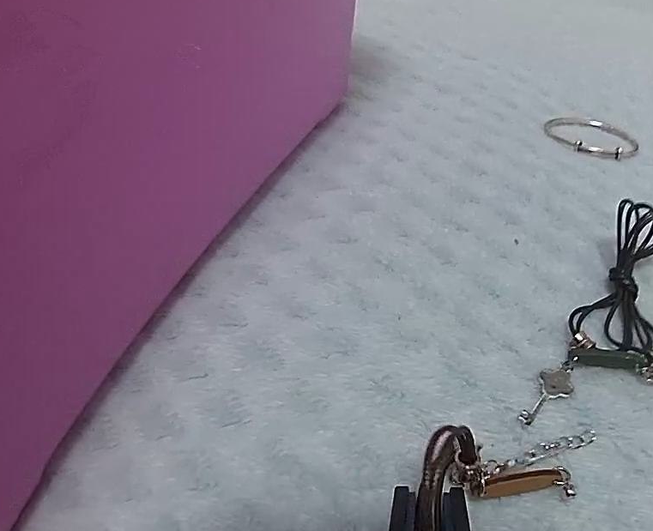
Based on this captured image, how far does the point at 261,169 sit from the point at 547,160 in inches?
5.38

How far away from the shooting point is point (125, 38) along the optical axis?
120 millimetres

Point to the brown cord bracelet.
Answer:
(450, 451)

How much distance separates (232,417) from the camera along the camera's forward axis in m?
0.149

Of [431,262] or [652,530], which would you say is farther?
[431,262]

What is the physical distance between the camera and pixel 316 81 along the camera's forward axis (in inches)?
9.66

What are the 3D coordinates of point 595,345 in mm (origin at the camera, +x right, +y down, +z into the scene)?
(86, 24, 152)

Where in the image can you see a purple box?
[0,141]

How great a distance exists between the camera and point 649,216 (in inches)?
6.91

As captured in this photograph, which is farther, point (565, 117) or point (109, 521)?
point (565, 117)

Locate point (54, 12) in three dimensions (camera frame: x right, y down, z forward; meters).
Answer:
(-0.061, -0.058, 0.095)

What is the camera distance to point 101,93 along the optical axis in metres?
0.121

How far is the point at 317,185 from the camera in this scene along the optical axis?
0.233m

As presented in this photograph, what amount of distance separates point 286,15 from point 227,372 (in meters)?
0.136

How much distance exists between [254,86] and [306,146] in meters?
0.072

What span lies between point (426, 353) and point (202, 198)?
0.315 feet

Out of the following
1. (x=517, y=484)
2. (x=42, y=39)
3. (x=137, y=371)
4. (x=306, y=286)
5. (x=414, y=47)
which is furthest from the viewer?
(x=414, y=47)

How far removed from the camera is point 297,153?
0.256 metres

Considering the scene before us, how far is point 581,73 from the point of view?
1.087ft
